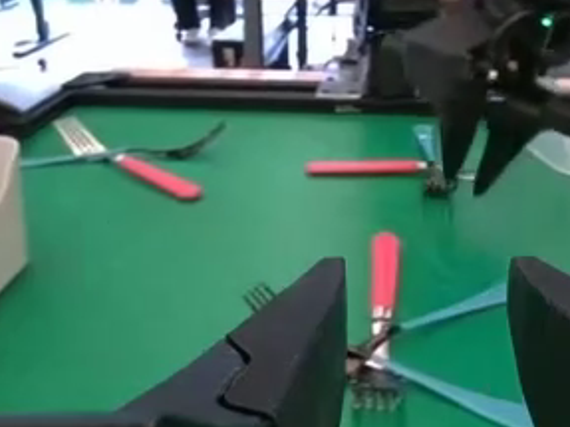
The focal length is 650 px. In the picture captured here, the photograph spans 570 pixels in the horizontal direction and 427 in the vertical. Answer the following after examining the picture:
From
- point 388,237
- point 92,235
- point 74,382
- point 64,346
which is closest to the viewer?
point 74,382

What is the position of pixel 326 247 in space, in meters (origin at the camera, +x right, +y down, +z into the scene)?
(0.030, 0.023, 0.452)

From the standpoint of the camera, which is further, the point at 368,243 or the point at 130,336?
the point at 368,243

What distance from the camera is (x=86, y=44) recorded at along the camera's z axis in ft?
14.77

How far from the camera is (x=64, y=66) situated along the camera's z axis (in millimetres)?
4070

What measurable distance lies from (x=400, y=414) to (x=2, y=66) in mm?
4368

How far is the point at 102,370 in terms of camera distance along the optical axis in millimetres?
355

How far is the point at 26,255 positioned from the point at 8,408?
139mm

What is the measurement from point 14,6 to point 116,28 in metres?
0.72

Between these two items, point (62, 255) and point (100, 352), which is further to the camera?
point (62, 255)

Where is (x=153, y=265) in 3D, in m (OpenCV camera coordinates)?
(-0.085, 0.034, 0.447)

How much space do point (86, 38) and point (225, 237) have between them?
15.052 ft

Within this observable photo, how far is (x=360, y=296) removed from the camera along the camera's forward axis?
397 millimetres

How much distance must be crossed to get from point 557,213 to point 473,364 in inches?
7.78

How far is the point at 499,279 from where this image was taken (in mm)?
406

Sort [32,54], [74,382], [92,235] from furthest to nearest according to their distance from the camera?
[32,54], [92,235], [74,382]

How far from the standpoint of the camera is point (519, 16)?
1.211 feet

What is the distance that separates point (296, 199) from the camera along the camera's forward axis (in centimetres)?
52.2

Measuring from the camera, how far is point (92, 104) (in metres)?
0.76

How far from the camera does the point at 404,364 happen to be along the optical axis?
1.115 feet

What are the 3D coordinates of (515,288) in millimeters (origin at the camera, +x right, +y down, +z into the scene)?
(37, 12, 100)

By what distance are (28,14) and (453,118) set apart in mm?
5076

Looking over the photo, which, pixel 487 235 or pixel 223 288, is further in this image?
pixel 487 235
